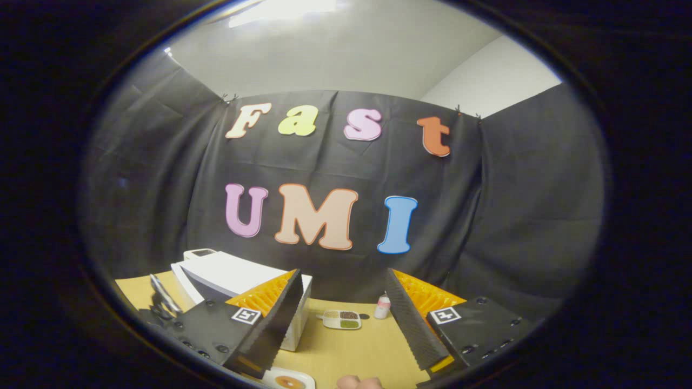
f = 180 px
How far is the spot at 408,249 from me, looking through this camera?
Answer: 28.8 inches
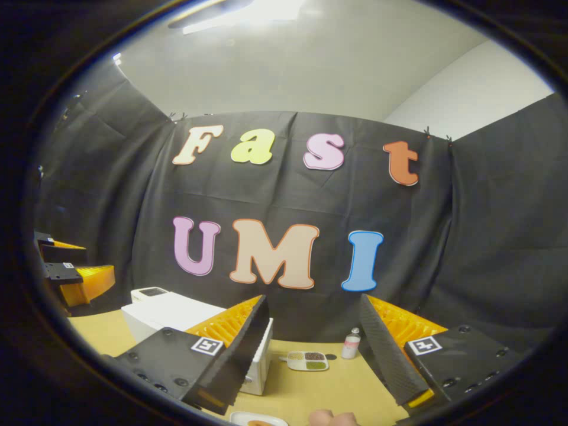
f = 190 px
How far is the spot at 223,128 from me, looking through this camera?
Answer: 35.4 inches
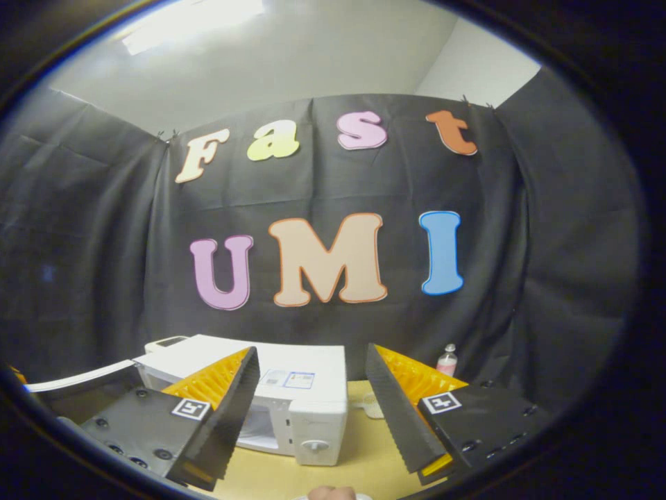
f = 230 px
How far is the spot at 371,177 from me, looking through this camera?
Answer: 27.7 inches
